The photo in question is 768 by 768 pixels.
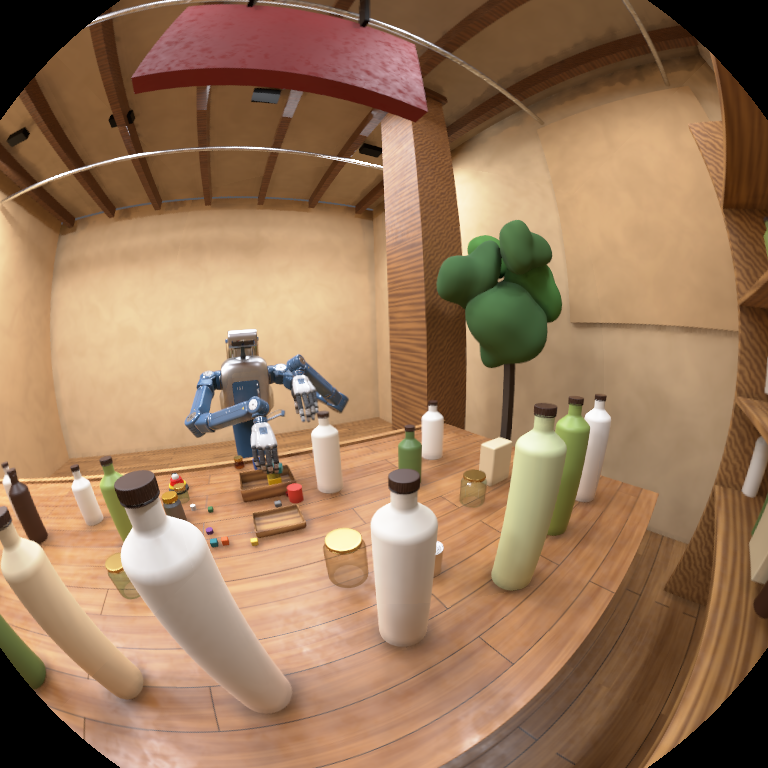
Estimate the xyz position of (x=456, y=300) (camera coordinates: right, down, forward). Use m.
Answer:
(0.436, -0.502, 1.600)

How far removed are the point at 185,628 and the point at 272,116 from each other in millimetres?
3651

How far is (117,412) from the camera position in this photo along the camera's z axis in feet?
9.724

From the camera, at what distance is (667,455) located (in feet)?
4.150

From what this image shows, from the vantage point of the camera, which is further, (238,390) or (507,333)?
(238,390)

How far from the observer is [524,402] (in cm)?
250.4

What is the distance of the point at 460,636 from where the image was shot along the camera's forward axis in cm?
41.8

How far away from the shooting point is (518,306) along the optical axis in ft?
4.294

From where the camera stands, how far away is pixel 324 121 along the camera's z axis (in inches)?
81.96

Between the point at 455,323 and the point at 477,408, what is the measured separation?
139.3 centimetres

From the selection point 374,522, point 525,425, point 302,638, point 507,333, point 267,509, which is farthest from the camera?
point 525,425

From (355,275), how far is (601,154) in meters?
4.160

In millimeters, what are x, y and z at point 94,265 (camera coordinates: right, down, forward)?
(-4554, -1864, 2416)

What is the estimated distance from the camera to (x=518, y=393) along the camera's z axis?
8.400 ft

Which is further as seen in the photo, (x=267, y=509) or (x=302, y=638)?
(x=267, y=509)

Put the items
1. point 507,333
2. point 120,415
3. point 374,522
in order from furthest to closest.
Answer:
point 120,415 → point 507,333 → point 374,522

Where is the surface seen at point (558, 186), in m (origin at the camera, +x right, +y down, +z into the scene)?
(1.544, -1.747, 1.707)

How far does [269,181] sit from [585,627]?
15.327 feet

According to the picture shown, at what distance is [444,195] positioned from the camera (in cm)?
184.1

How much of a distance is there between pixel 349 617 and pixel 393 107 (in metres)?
1.788

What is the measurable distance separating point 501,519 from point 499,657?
1.759ft

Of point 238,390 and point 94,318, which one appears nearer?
point 238,390

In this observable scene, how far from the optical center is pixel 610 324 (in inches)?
65.08
